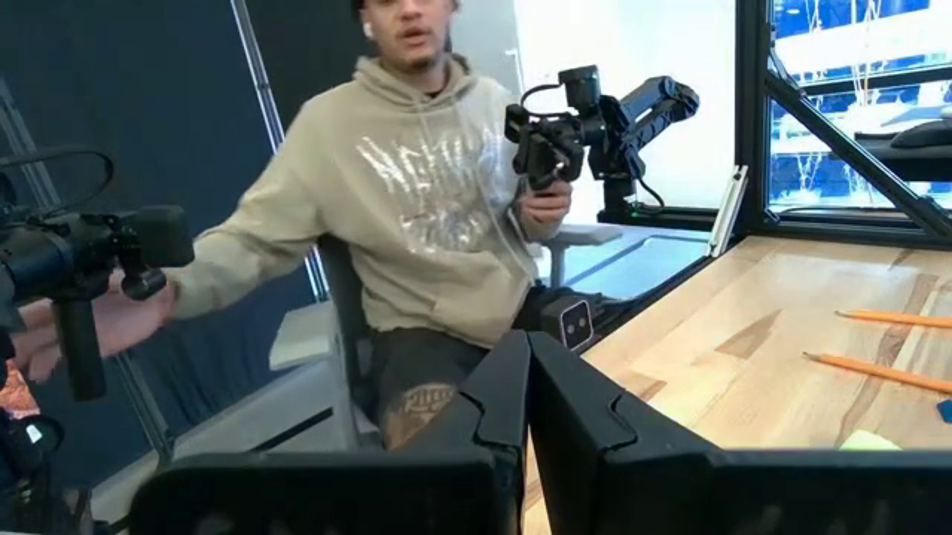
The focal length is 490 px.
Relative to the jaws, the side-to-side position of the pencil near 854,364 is 0.29 meters right.
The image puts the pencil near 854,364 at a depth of 0.39 meters.
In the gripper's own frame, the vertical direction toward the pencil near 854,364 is down.
